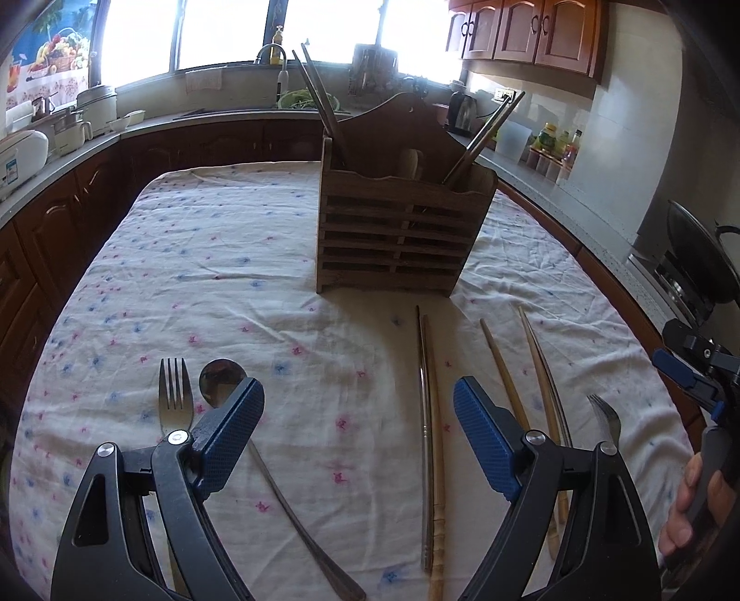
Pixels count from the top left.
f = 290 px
As far as I can tell, the spot at pixel (591, 237) is 43.1 cm from the camera.
The image puts the spot at pixel (449, 82) at a depth of 144.3 cm.
The spot at pixel (349, 265) and the spot at pixel (591, 237) sit about 53.7 cm from each other.
In camera coordinates, the spot at pixel (477, 376) has a depth of 21.8 cm.
The spot at pixel (378, 109) appears at a camera distance of 21.1 cm.
Between the spot at pixel (312, 145) and the spot at pixel (349, 265), the greater distance from the camera belongs to the spot at pixel (312, 145).
